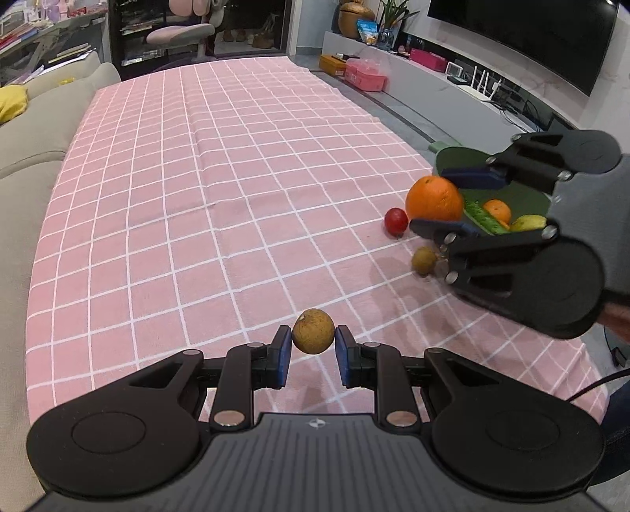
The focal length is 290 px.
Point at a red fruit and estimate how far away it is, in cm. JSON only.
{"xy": [396, 221], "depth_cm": 30.7}
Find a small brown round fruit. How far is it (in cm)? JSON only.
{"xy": [313, 330], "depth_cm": 14.4}
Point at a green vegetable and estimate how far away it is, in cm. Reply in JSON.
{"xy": [485, 217], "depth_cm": 28.2}
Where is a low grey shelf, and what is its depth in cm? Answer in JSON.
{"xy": [414, 75], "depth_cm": 159.3}
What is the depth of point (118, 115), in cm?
45.7
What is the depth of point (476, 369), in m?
0.079
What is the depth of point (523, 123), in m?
1.225
